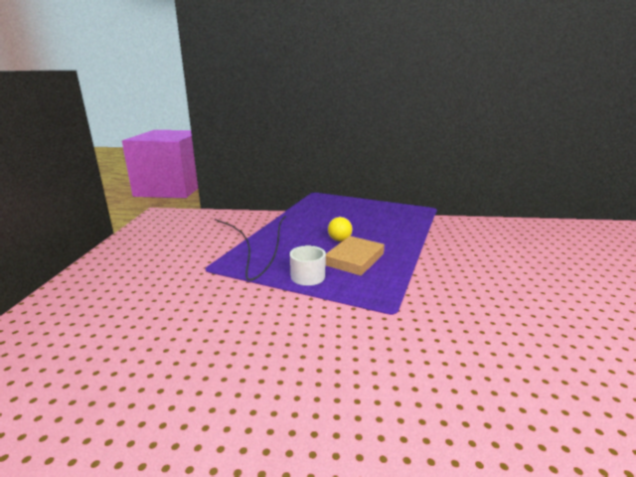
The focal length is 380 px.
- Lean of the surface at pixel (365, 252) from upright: 89°
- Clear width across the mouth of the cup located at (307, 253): 1.7 inches
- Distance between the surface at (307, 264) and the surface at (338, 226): 5.4 inches
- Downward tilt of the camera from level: 24°
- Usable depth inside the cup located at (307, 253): 1.2 inches
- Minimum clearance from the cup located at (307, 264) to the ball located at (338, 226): 3.4 inches
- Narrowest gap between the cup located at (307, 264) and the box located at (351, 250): 0.6 inches
